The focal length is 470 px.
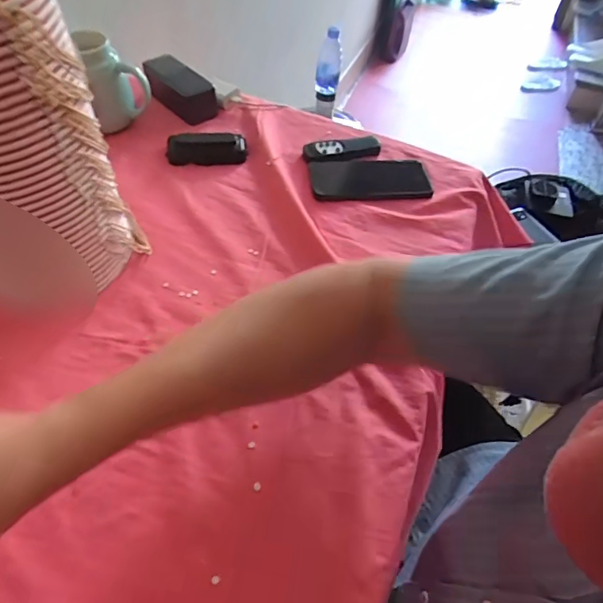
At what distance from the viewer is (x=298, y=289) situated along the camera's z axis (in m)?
0.347

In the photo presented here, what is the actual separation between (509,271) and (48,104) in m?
0.353

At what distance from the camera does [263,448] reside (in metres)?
0.414

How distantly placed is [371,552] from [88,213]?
1.264 ft

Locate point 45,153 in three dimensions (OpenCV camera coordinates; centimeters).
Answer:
(-20.5, -11.8, 37.9)

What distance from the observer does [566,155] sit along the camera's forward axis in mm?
2332

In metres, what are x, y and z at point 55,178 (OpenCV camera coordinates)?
(-0.207, -0.103, 0.400)

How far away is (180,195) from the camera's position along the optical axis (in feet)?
1.988

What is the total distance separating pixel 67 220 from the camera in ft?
1.416

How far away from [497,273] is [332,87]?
47.36 inches

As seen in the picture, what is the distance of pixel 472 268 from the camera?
1.080ft

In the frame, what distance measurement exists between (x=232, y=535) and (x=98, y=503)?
10.9 cm

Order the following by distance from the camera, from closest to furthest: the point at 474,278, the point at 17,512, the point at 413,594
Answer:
1. the point at 17,512
2. the point at 474,278
3. the point at 413,594

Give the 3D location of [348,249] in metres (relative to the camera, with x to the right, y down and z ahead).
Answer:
(0.058, -0.064, 0.578)

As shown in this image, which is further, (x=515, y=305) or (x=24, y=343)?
(x=24, y=343)

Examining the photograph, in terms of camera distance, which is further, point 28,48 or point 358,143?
point 358,143

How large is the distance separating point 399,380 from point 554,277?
0.656 feet

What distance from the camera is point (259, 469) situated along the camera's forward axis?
40.3 cm

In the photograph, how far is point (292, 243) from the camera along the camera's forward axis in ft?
1.859

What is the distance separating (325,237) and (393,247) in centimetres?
8.5

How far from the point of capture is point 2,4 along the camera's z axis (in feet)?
0.982

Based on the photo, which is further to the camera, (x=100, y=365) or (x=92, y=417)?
(x=100, y=365)

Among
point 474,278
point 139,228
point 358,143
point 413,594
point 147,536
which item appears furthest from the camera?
point 358,143
